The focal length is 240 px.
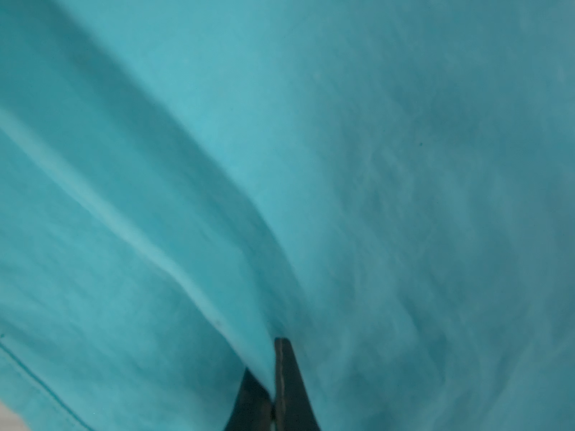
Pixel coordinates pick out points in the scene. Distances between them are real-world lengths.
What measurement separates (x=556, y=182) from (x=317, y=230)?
128mm

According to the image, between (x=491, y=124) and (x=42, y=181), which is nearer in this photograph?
(x=42, y=181)

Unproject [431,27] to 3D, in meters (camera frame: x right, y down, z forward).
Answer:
(0.057, -0.070, 0.099)

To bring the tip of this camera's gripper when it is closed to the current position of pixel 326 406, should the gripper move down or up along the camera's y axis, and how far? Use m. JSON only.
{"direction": "down", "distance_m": 0.030}

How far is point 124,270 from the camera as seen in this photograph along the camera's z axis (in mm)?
79

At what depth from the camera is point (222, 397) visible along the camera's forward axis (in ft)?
0.320

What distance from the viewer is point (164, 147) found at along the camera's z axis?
0.077 meters

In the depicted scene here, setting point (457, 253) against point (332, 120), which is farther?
point (457, 253)

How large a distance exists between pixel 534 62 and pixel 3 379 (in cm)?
24.1

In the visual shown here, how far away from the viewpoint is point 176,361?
0.297 feet

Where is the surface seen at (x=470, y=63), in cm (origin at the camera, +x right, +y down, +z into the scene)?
(7.8, -6.1, 10.7)

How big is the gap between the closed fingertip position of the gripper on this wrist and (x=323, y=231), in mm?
49

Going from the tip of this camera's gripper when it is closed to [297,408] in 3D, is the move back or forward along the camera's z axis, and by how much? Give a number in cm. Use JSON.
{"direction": "back", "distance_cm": 3.3}

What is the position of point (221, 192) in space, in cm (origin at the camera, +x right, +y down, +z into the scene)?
(-2.3, -0.8, 8.4)

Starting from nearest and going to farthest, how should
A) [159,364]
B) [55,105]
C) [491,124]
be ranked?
[55,105] → [159,364] → [491,124]

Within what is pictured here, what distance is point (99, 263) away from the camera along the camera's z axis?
0.077 meters

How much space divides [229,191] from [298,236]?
3.1 cm

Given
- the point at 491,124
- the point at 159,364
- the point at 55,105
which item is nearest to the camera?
the point at 55,105

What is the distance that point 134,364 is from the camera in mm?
87

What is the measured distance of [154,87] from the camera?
0.240ft

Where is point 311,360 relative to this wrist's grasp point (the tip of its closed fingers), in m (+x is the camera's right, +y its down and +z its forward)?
(0.014, 0.007, 0.009)

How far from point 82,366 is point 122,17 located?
4.21 inches

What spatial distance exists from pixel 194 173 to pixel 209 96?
24 mm

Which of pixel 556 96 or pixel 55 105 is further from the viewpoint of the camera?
pixel 556 96

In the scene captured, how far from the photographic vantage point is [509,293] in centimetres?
13.4

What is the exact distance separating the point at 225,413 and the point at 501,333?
148 millimetres

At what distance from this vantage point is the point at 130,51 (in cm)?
7.0
